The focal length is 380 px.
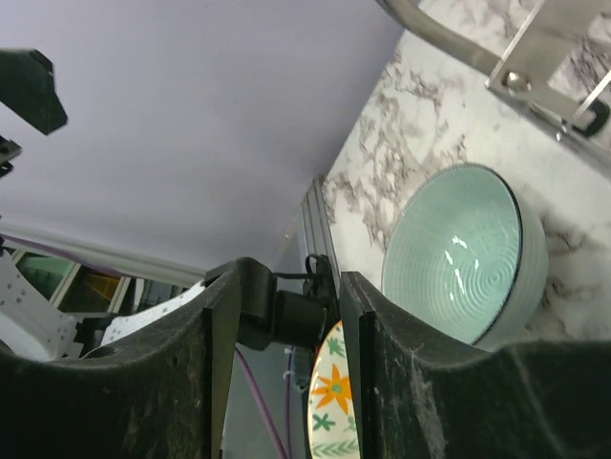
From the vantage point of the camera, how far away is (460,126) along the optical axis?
326 mm

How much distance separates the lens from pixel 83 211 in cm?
66.7

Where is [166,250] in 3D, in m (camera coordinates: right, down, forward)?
(-0.276, 0.037, 0.736)

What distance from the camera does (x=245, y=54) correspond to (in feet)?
1.74

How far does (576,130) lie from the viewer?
212 millimetres

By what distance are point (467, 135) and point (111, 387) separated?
0.32 m

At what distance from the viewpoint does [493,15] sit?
0.33 metres

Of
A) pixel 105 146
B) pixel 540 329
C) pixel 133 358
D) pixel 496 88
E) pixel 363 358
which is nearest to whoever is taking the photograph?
pixel 133 358

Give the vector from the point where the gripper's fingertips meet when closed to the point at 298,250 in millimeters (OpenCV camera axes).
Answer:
(-9, 14, 496)

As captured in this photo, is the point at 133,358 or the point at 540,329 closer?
the point at 133,358

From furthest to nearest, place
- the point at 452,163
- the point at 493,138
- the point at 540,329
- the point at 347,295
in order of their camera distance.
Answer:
the point at 452,163 → the point at 493,138 → the point at 540,329 → the point at 347,295

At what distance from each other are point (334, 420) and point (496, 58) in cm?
28.5

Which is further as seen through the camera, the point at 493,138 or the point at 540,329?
the point at 493,138

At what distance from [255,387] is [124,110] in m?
0.45

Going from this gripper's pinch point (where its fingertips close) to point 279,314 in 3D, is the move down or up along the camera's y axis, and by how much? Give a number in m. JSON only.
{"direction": "down", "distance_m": 0.074}

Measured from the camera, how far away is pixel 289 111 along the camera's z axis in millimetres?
588

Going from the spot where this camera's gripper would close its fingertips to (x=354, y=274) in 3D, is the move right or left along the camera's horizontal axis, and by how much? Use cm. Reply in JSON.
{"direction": "right", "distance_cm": 2.4}

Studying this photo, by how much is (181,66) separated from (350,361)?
0.53 metres

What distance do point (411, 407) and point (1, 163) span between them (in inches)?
12.49

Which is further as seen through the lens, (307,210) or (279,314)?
(307,210)

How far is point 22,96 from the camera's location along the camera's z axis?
0.24 metres

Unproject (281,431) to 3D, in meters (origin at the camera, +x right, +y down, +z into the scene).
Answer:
(-0.035, 0.265, 0.494)

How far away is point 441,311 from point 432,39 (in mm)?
162

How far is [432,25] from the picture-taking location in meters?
0.17

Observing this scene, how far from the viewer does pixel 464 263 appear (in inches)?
9.96

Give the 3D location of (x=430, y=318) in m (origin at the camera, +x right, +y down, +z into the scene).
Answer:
(0.080, 0.057, 0.244)

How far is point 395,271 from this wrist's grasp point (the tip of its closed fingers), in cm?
13.6
